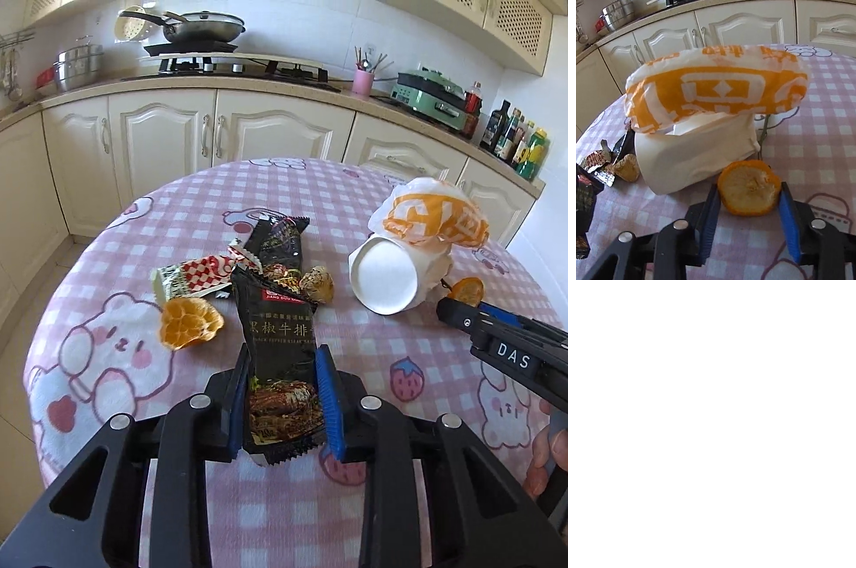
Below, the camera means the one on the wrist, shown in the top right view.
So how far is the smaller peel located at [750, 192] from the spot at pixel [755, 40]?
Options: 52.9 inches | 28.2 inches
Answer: 28.2 inches
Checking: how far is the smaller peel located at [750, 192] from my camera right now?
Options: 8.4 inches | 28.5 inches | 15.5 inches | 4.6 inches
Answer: 4.6 inches
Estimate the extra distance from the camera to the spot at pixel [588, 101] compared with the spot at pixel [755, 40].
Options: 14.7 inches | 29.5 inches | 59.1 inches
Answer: 14.7 inches
